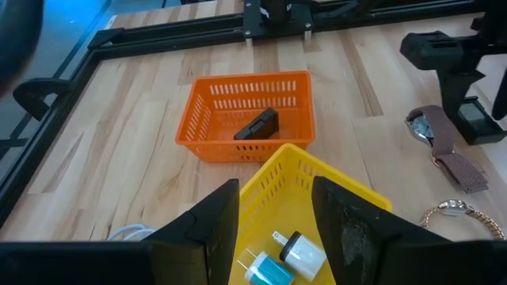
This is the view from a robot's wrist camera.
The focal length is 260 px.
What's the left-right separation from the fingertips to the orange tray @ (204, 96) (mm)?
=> 81 mm to the left
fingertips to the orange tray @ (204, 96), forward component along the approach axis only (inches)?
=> 10.3 in
